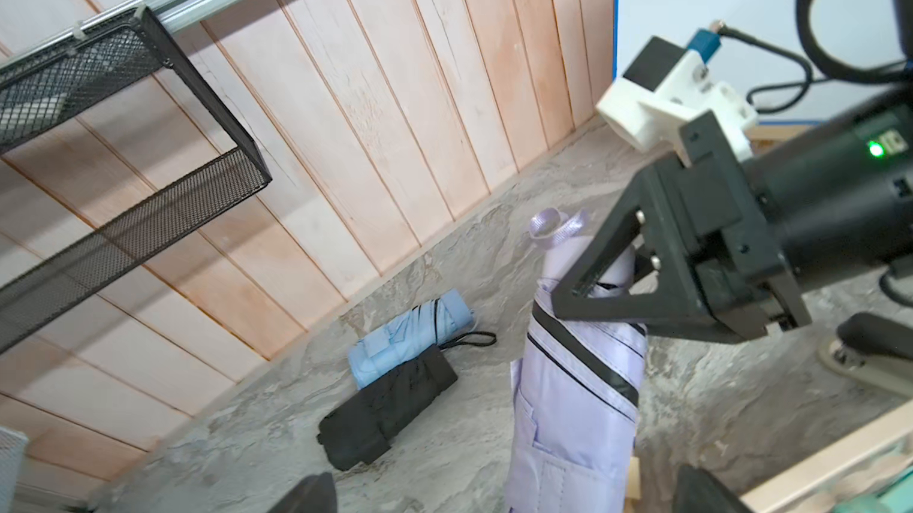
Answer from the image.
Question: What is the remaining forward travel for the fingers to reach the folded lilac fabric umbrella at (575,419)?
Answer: About 73 millimetres.

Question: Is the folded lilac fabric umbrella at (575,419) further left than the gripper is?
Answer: nope

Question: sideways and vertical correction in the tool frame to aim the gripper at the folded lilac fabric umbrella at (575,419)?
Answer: 33 millimetres right; 58 millimetres down.

